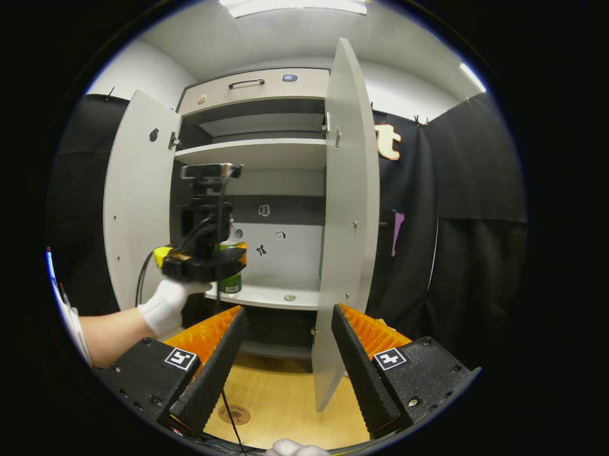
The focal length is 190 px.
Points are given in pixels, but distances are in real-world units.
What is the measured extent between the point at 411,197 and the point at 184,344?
124.1 cm

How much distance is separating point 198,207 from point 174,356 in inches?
9.33

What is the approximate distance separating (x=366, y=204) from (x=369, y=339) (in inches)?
6.41

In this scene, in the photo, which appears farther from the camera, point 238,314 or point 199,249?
point 199,249

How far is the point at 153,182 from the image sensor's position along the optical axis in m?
0.40

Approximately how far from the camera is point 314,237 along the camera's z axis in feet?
2.47

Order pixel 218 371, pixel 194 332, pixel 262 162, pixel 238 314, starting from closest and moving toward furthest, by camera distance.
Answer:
pixel 218 371 < pixel 194 332 < pixel 238 314 < pixel 262 162

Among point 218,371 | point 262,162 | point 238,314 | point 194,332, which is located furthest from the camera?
point 262,162

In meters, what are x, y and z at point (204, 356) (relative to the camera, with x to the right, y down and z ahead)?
(-0.051, 0.076, 0.067)

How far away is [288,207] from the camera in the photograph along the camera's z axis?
0.74 metres

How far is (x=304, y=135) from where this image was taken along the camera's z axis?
0.70 m

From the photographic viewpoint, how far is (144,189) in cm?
36.4

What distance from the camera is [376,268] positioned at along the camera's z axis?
1.04 metres

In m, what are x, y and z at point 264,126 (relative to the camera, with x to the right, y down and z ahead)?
(-0.143, -0.458, 0.634)

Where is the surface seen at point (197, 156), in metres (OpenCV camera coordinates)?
(-0.328, -0.270, 0.496)

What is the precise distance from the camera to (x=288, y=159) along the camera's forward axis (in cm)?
59.9

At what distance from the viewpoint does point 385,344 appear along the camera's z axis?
0.269 ft

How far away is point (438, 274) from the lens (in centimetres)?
98.9

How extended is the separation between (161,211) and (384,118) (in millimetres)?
1367

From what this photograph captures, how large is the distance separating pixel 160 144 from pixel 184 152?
9.4 cm

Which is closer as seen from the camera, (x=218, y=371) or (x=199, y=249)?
(x=218, y=371)

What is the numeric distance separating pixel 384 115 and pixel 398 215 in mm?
797

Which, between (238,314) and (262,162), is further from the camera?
(262,162)
